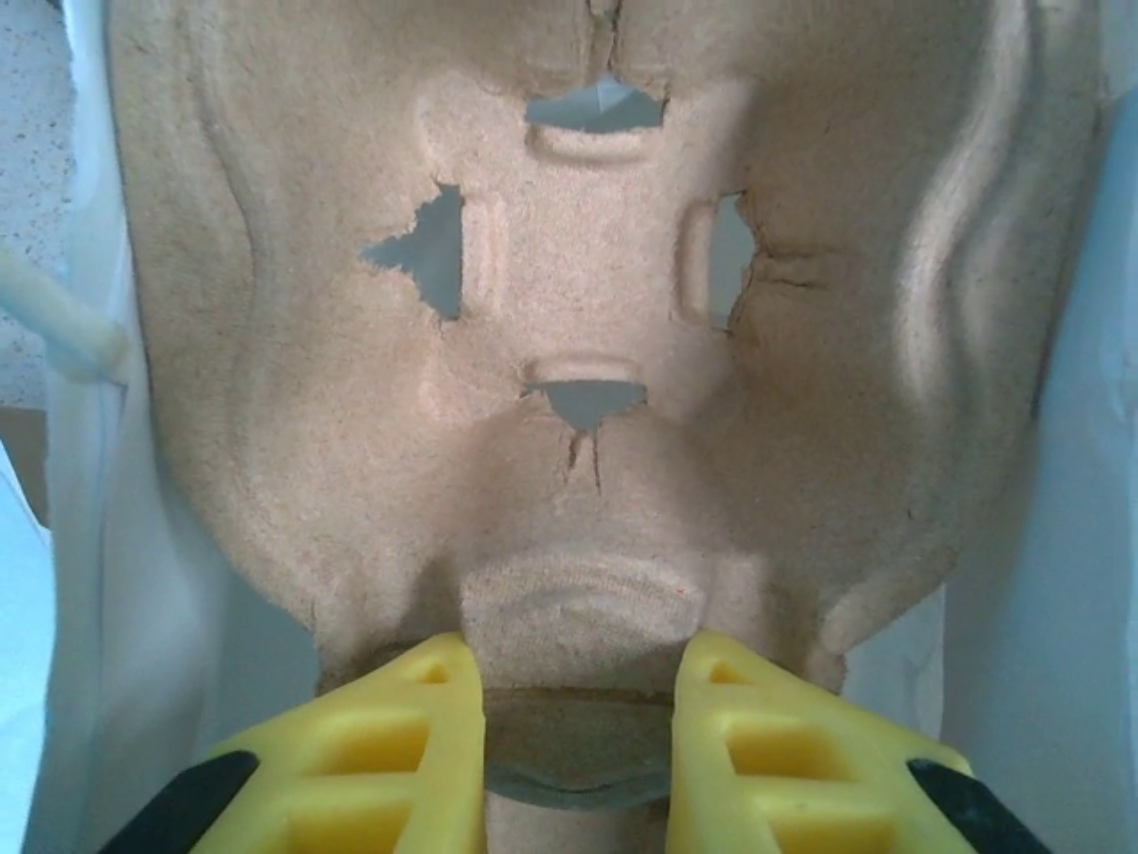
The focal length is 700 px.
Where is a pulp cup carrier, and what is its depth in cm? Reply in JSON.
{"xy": [587, 321], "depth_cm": 10.1}
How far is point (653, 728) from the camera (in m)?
0.068
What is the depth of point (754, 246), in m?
0.098
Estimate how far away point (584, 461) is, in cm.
9.7
